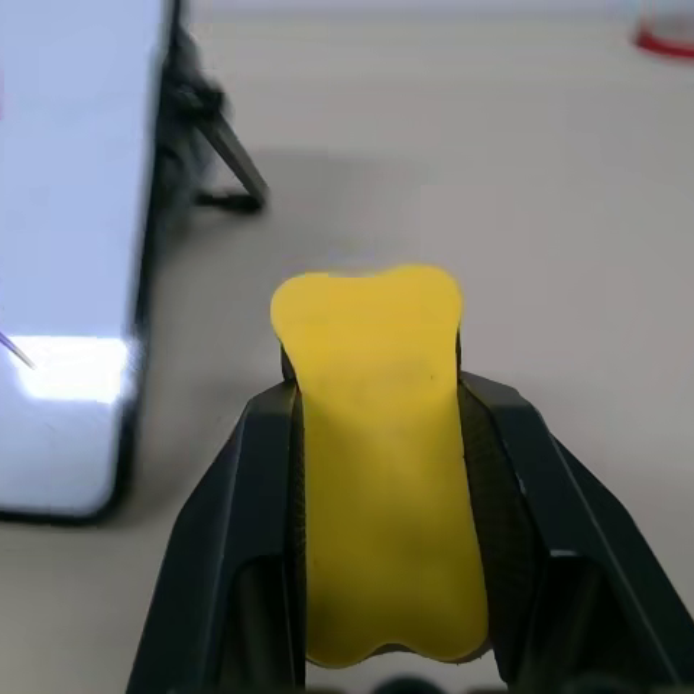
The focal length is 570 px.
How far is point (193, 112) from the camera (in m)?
0.198
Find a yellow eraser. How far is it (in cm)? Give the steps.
Position in the image: (376, 420)
Opposite edges: (364, 276), (395, 645)
Span in pixels = sqrt((395 - 364)^2 + (645 - 276)^2) = 370 px
Actual span ≈ 6.0 cm
Depth = focal length * actual span / span in pixels = 570 * 6.0 / 370 = 9.2 cm
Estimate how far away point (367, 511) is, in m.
0.085
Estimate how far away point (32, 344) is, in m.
0.171
